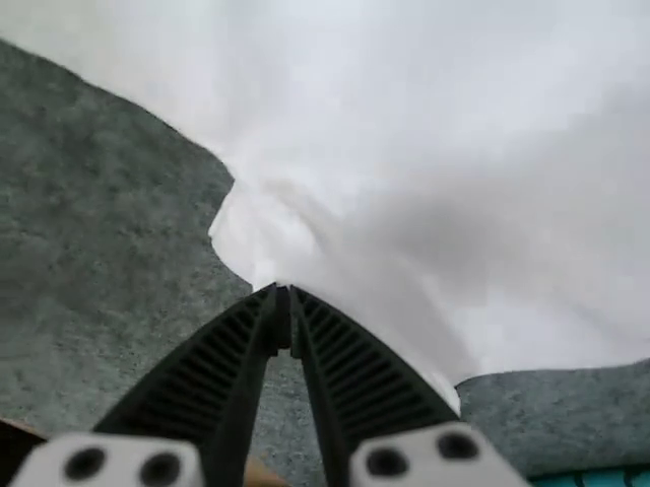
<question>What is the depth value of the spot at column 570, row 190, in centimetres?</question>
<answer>13.8</answer>
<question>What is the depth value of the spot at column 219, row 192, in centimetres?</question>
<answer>14.8</answer>
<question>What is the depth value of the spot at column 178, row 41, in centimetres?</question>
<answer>12.2</answer>
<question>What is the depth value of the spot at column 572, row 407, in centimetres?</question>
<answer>19.7</answer>
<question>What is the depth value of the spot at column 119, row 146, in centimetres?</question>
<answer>14.2</answer>
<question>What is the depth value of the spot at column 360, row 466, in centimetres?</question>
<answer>7.3</answer>
